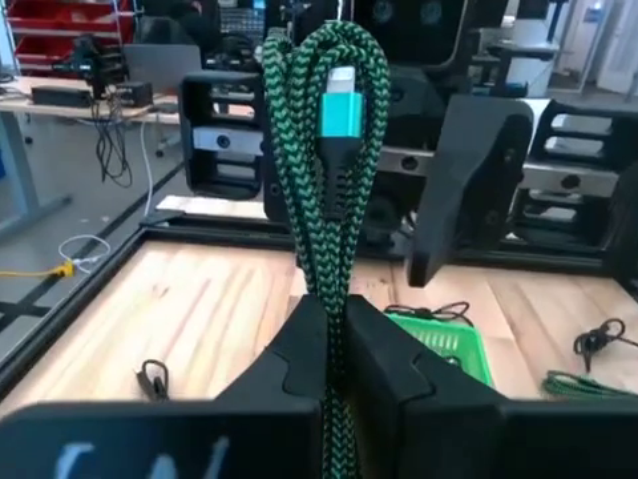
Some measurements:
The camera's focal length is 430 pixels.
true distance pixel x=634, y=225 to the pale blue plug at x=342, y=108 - 26.9 inches
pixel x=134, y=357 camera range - 17.8 inches
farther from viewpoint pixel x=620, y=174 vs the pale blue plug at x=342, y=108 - Pixel x=620, y=174
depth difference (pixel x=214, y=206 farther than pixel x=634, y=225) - 6.7 inches
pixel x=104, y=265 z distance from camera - 22.7 inches
